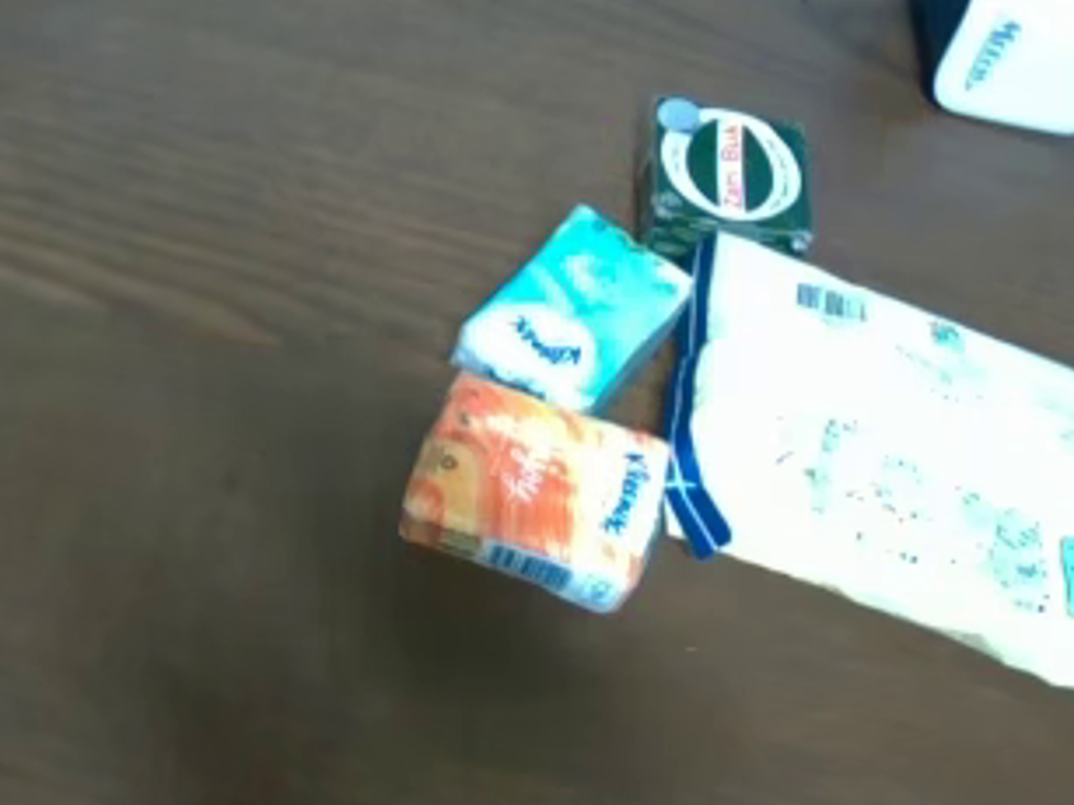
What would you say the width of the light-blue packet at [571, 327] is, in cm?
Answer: 5.0 centimetres
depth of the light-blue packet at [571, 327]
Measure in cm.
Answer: 37.0 centimetres
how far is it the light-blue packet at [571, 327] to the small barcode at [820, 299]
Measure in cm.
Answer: 8.6 centimetres
